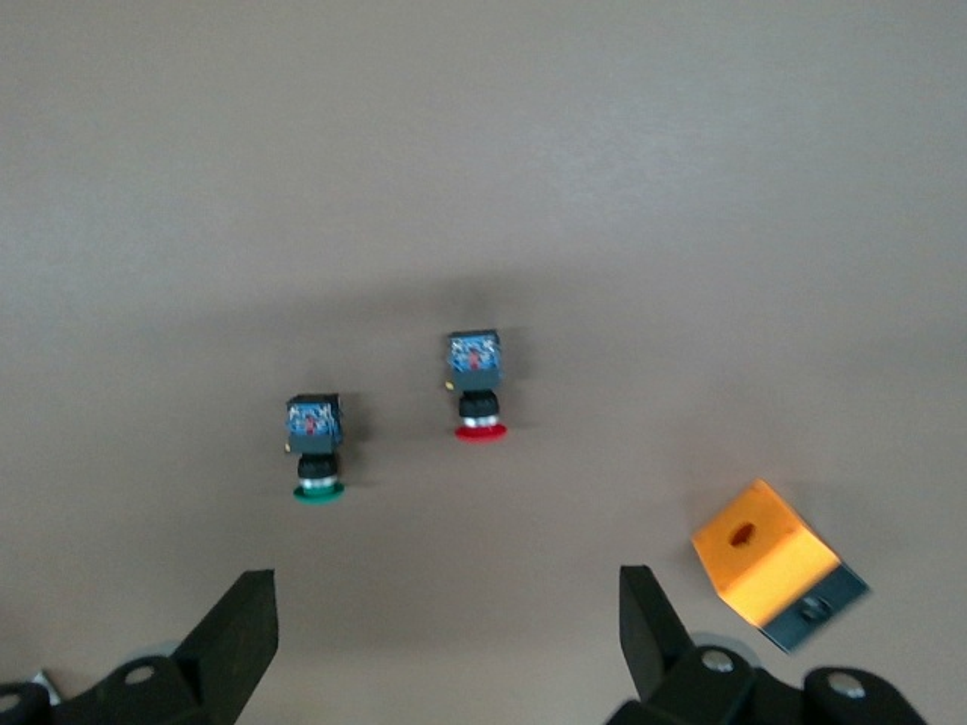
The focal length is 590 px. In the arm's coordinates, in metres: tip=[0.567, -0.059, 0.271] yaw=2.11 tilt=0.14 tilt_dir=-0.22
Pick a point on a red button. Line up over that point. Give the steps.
Red button: at (475, 387)
Spot straight below the gripper: (505, 364)
Error right in the picture ≈ -0.019 m
Error up in the picture ≈ -0.011 m
Picture right, in the arm's axes = (cos(yaw), sin(yaw)) = (cos(2.11), sin(2.11)) = (-0.513, 0.858)
Picture up, in the arm's axes = (-sin(yaw), cos(yaw)) = (-0.858, -0.513)
Move = error right · picture right + error up · picture up = -0.019 · (-0.513, 0.858) + (-0.011) · (-0.858, -0.513) = (0.019, -0.011) m
New position = tip + move = (0.567, -0.059) + (0.019, -0.011) = (0.586, -0.070) m
Distance to move = √(0.019² + (-0.011)²) = 0.022 m
Lined up before moving (within 0.02 m)? 0.022 ≥ 0.02, so no
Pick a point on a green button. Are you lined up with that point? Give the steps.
Green button: at (312, 447)
Spot straight below the gripper: (505, 364)
Error right in the picture ≈ -0.141 m
Error up in the picture ≈ -0.058 m
Picture right, in the arm's axes = (cos(yaw), sin(yaw)) = (cos(2.11), sin(2.11)) = (-0.513, 0.858)
Picture up, in the arm's axes = (-sin(yaw), cos(yaw)) = (-0.858, -0.513)
Move = error right · picture right + error up · picture up = -0.141 · (-0.513, 0.858) + (-0.058) · (-0.858, -0.513) = (0.122, -0.091) m
New position = tip + move = (0.567, -0.059) + (0.122, -0.091) = (0.689, -0.150) m
Distance to move = √(0.122² + (-0.091)²) = 0.152 m
Lined up (within 0.02 m)? 0.152 ≥ 0.02, so no
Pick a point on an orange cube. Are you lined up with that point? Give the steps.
Orange cube: at (763, 550)
Spot straight below the gripper: (505, 364)
Error right in the picture ≈ 0.173 m
Error up in the picture ≈ -0.110 m
Picture right, in the arm's axes = (cos(yaw), sin(yaw)) = (cos(2.11), sin(2.11)) = (-0.513, 0.858)
Picture up, in the arm's axes = (-sin(yaw), cos(yaw)) = (-0.858, -0.513)
Move = error right · picture right + error up · picture up = 0.173 · (-0.513, 0.858) + (-0.110) · (-0.858, -0.513) = (0.006, 0.205) m
New position = tip + move = (0.567, -0.059) + (0.006, 0.205) = (0.573, 0.146) m
Distance to move = √(0.006² + 0.205²) = 0.205 m
Lined up (within 0.02 m)? 0.205 ≥ 0.02, so no
